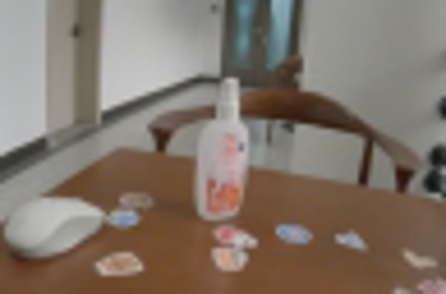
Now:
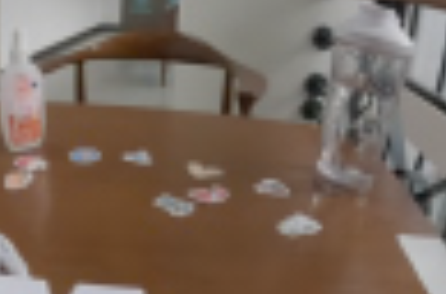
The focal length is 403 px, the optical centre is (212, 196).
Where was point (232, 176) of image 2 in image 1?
[445, 268]
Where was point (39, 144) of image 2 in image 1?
[236, 214]
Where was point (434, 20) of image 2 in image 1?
out of view
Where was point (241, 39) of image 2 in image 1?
[370, 104]
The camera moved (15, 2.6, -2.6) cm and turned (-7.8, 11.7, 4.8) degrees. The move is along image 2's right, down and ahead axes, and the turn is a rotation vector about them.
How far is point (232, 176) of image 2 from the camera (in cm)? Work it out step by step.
Same point in image 1: (445, 268)
Lens distortion: too large to triangulate
Depth by eye ≈ 45.0 cm
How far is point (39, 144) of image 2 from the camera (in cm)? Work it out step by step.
Same point in image 1: (236, 214)
Lens distortion: too large to triangulate
Depth by eye ≈ 47.2 cm
